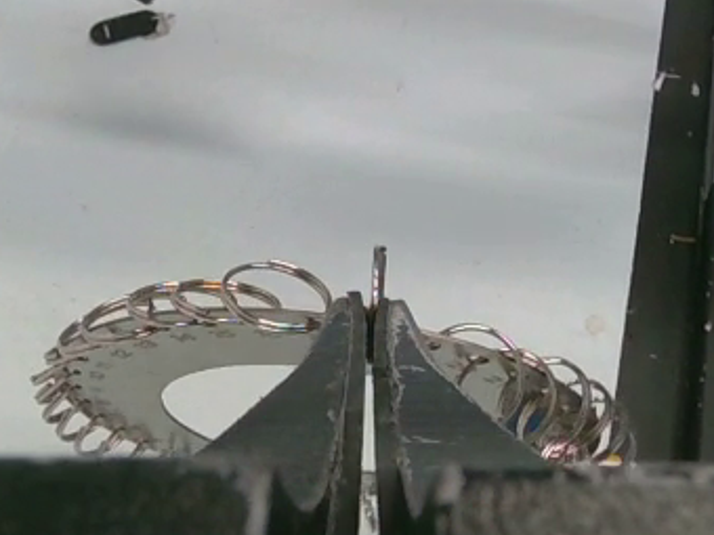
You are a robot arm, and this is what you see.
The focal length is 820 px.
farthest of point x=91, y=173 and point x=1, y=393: point x=91, y=173
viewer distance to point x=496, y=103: 52.9 centimeters
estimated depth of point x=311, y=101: 53.6 centimeters
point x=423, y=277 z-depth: 46.4 centimeters
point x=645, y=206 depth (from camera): 49.0 centimeters
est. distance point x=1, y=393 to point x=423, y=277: 23.4 centimeters
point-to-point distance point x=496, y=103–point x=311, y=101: 12.1 centimeters
